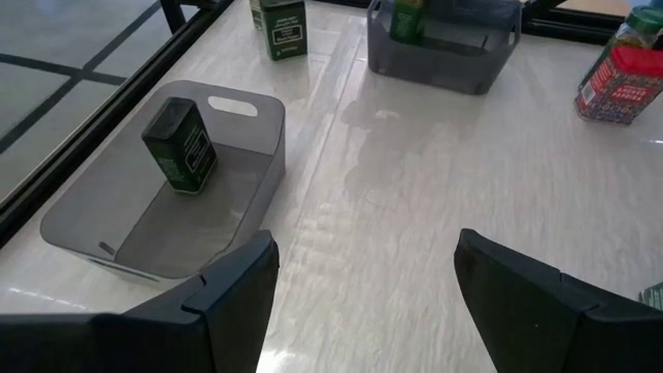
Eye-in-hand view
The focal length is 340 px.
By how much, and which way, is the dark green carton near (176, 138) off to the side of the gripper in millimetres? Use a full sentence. The left/right gap between the gripper fingers and the dark green carton near (176, 138) measures 169 millimeters to the left.
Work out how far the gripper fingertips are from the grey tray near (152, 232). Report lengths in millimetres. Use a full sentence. The gap between the jaw tips and the grey tray near (152, 232) is about 327 millimeters.
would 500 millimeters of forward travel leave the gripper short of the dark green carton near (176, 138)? No
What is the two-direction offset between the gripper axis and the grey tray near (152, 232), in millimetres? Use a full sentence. To center the grey tray near (152, 232) on the tool axis, the gripper moves 208 millimeters to the left and 110 millimeters down.
